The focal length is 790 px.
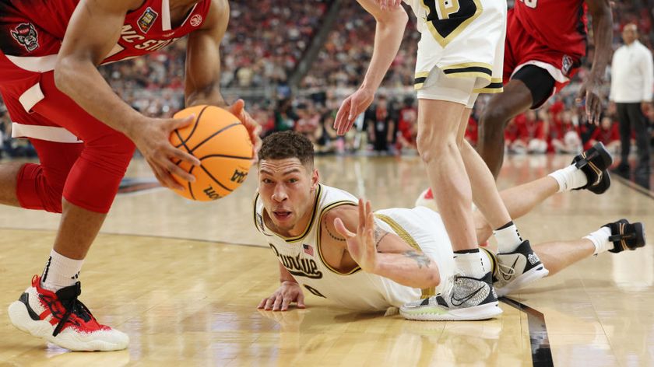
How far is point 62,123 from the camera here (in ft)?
10.6

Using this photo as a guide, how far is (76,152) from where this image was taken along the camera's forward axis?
3615 millimetres

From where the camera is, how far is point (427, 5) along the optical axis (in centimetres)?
373

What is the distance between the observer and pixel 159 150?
8.27ft

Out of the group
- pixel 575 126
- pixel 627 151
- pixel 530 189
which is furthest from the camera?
pixel 575 126

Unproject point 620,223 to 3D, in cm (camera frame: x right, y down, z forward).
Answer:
(170, 23, 457)

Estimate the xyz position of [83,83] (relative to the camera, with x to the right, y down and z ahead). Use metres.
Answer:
(-0.83, -0.34, 2.71)

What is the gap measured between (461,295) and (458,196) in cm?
46

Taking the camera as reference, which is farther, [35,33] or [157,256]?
[157,256]

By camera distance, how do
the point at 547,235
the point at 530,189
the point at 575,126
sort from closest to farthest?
the point at 530,189, the point at 547,235, the point at 575,126

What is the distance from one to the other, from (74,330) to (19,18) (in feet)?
4.29

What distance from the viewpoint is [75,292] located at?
3.26 m

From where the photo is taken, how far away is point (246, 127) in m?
2.87

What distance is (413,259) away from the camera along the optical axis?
3.21 m

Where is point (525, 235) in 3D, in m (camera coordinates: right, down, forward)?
(1.49, 0.40, 5.97)

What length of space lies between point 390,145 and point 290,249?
15893 mm

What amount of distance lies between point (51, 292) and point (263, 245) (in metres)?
2.76

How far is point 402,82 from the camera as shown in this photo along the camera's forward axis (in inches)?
878

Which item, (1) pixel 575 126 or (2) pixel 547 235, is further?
(1) pixel 575 126

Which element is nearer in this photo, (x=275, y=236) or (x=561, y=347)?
(x=561, y=347)

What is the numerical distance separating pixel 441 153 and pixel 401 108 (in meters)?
16.0

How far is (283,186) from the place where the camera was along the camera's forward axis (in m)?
3.38

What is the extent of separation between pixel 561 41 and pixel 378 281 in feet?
8.06
